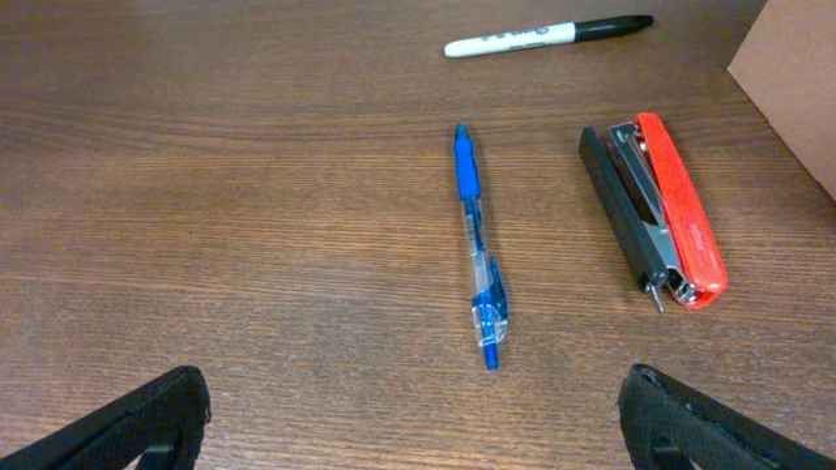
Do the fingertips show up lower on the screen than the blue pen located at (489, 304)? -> yes
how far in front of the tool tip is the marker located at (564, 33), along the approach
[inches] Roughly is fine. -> 9 in
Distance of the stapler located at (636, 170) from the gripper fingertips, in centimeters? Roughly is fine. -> 17 cm
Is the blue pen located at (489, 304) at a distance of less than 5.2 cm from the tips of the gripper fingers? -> no
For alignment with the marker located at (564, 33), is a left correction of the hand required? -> no
